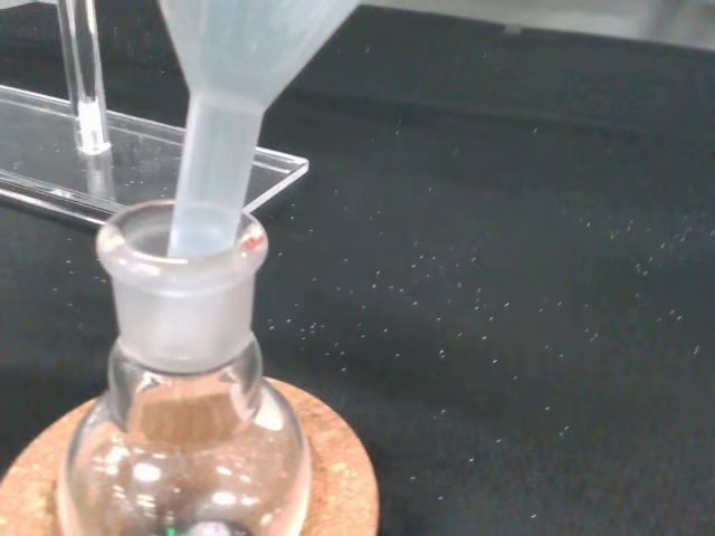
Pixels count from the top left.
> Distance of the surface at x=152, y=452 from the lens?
125 millimetres.
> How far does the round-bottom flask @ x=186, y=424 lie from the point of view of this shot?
125 millimetres.
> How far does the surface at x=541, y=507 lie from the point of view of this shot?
186 millimetres.
